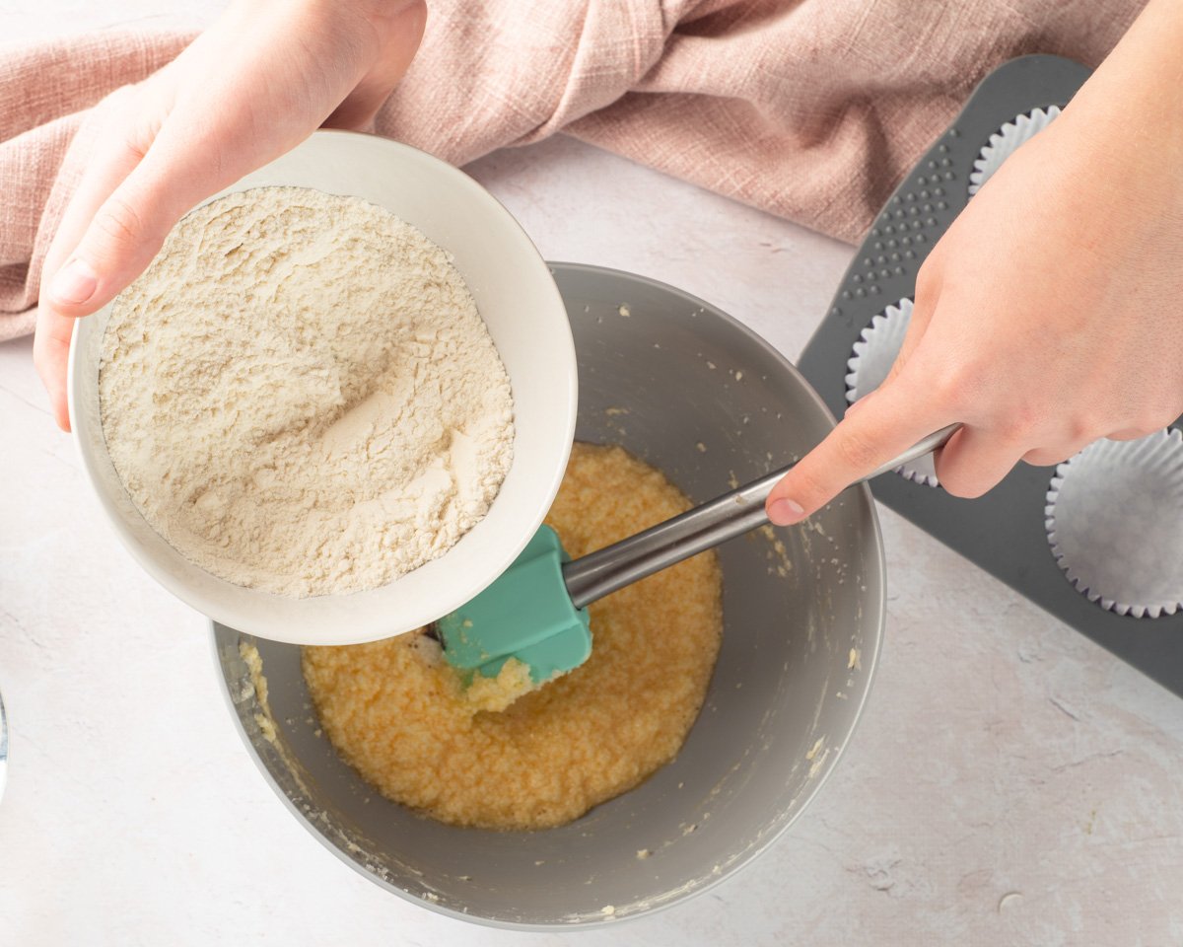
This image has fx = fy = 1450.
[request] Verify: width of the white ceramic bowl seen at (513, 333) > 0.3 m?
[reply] No
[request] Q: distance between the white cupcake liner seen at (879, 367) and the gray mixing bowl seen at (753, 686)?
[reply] 0.130 m
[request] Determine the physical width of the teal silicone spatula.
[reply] 0.047 m
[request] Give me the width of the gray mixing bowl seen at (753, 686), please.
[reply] 0.228 m
